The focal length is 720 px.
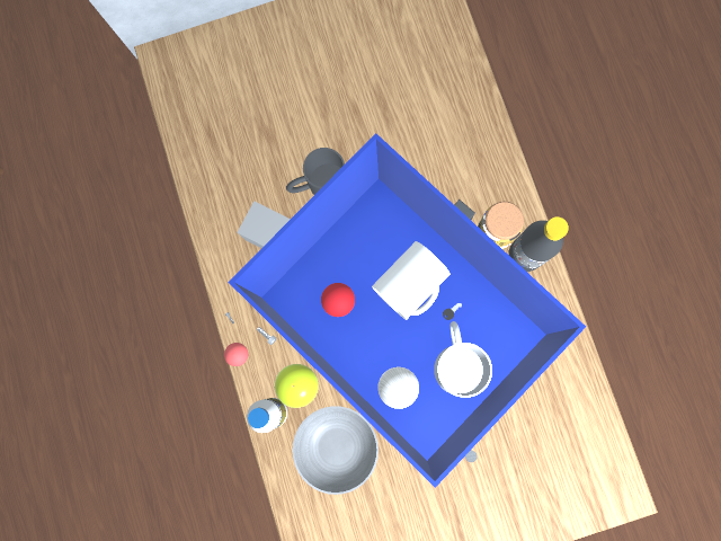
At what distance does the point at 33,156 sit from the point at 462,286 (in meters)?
1.638

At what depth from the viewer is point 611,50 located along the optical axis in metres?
2.218

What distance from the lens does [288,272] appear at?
1226mm

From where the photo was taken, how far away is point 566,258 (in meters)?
2.135

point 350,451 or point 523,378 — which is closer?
point 523,378

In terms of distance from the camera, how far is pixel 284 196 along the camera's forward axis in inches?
49.14

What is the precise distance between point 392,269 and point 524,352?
0.873 ft

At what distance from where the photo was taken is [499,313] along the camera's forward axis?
1.201 meters

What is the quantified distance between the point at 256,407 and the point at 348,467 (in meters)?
0.200

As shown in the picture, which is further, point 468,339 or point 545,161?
point 545,161

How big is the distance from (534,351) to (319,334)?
0.355 meters

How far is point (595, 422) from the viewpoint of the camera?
1173 millimetres

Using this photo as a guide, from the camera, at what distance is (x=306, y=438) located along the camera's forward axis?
1.174 metres

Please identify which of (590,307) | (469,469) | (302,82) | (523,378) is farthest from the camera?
(590,307)

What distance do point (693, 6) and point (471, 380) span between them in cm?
167.8

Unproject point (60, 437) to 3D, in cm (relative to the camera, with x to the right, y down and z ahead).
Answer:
(-89.3, 49.7, 212.7)

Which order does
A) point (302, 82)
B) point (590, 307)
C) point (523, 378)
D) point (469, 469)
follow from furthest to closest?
point (590, 307) > point (302, 82) > point (469, 469) > point (523, 378)

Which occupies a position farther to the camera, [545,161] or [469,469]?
[545,161]

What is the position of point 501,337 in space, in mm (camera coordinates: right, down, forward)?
(236, 112, 1196)

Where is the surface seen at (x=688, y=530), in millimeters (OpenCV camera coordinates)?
(925, 732, 2016)

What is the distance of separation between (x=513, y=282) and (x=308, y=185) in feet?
1.269

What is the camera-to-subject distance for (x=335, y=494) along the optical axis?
3.725ft

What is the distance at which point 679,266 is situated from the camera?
2.117 m
